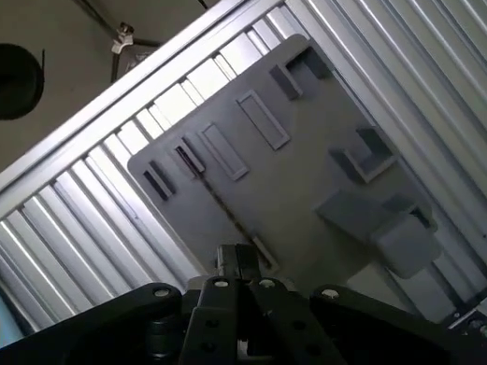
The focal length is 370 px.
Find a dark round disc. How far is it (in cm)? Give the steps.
Location: (4, 76)
Edge pixels: (4, 44), (4, 119)
Size in the image = 119 - 44 = 75 px
Physical size ≈ 23.2 cm
Distance = focal length * physical size / size in the image = 370 * 23.2 / 75 = 114.5 cm
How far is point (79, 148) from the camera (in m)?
0.35
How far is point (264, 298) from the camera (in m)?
0.11
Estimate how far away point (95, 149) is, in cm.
35.4
